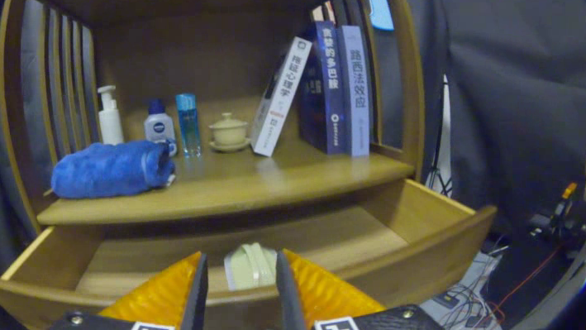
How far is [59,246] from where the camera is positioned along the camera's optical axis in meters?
0.239

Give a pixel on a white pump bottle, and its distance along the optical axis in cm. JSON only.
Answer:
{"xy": [108, 116], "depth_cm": 43.8}

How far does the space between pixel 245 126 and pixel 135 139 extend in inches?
10.79

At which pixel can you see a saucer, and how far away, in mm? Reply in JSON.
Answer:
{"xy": [230, 148], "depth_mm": 534}

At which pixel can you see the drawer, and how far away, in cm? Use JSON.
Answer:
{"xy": [416, 256], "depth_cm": 21.7}

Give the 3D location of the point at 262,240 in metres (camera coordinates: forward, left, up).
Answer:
(0.407, 0.044, -0.135)

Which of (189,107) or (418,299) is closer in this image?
(418,299)

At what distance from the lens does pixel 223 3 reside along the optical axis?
48.7cm

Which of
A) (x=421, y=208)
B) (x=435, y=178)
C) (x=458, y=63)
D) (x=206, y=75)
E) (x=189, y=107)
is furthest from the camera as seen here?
(x=435, y=178)

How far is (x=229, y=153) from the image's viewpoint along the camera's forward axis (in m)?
0.536

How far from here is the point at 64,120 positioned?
0.322 m

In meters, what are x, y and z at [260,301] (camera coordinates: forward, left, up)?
(0.175, 0.019, -0.115)

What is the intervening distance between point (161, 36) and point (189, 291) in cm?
63.4

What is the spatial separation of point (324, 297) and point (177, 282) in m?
0.065

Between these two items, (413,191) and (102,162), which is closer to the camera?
(102,162)

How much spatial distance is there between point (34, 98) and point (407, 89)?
880mm

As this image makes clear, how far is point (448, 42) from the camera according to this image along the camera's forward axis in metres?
0.966

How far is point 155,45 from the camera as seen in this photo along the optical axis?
0.513 m

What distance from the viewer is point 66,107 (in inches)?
13.32

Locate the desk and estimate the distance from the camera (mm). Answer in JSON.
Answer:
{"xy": [235, 195], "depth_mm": 322}

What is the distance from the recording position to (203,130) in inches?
23.96

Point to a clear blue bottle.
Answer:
(188, 124)
